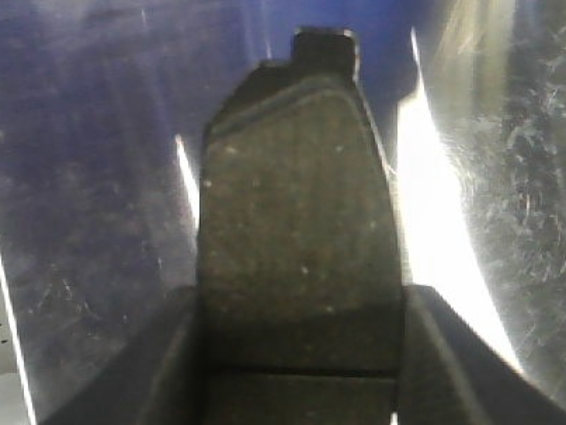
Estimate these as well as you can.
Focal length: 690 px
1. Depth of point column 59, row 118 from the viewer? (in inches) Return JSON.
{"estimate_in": 15.2}
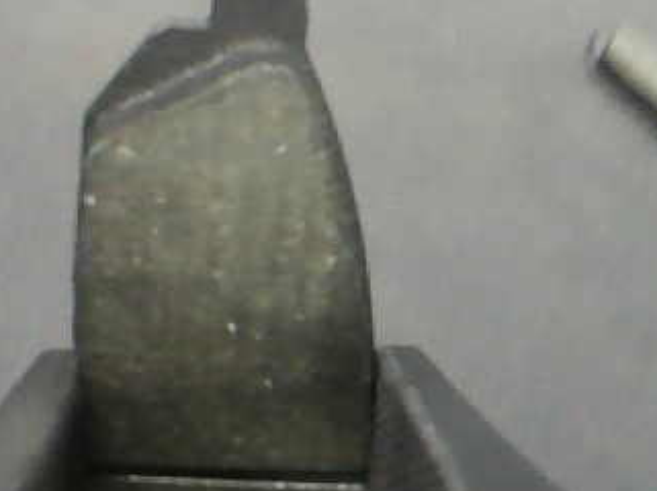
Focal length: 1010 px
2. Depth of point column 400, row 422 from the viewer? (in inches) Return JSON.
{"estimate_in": 4.1}
